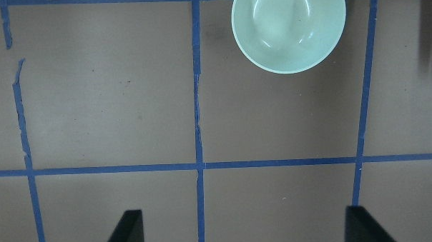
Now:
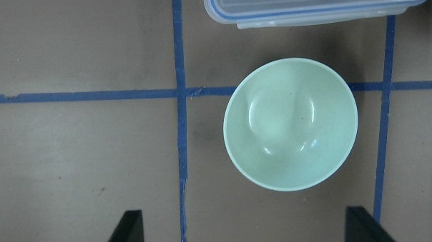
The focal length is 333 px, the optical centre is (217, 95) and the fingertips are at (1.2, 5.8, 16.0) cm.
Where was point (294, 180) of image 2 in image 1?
[291, 66]
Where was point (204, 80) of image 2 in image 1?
out of view
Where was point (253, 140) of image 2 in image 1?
[257, 36]
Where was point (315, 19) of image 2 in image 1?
out of view
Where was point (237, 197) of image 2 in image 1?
[243, 90]
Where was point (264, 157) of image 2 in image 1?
[267, 51]
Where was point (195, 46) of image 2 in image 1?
out of view
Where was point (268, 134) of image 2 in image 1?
[270, 32]
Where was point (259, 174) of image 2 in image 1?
[263, 61]
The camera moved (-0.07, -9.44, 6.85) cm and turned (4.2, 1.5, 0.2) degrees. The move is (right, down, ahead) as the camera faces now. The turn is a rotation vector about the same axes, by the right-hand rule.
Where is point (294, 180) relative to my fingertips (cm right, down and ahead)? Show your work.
Match in image 1: (291, 66)
Lens distortion: small
Corrected for the turn = (291, 66) rotated by (-4.2, -1.5, -0.2) degrees = (282, 90)
Parallax in y = 90 − 180 = -90 px
Pixels from centre = 90 − 95 = -5 px
Depth = (focal length × move down − pixels from centre × move ahead) / parallax = (333 × (-9.44) − (-5) × 6.85) / (-90) = (-3143.52 − (-34.25)) / (-90) = -3109.27 / (-90) = 34.5 cm
Right of the camera = (x − centre x) × depth / focal length = (294 − 217) × 34.5 / 333 = 8.0 cm
Down from the camera = (y − centre y) × depth / focal length = (180 − 95) × 34.5 / 333 = 8.8 cm
From the fingertips = (right, down, depth) − fingertips = (8.0, 8.8, 34.5) − (1.2, 5.8, 16.0) = (6.8, 3.0, 18.5) cm
Would closing now pinch that exact spot? no
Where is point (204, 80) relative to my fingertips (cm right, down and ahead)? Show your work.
Match in image 1: out of view, so can't triangulate
Depth ≈ 37.3 cm
Right of the camera = (x − centre x) × depth / focal length = (204 − 217) × 37.3 / 333 = -1.5 cm
Down from the camera = (y − centre y) × depth / focal length = (80 − 95) × 37.3 / 333 = -1.7 cm
From the fingertips = (right, down, depth) − fingertips = (-1.5, -1.7, 37.3) − (1.2, 5.8, 16.0) = (-2.7, -7.5, 21.3) cm
Would closing now pinch that exact spot? no
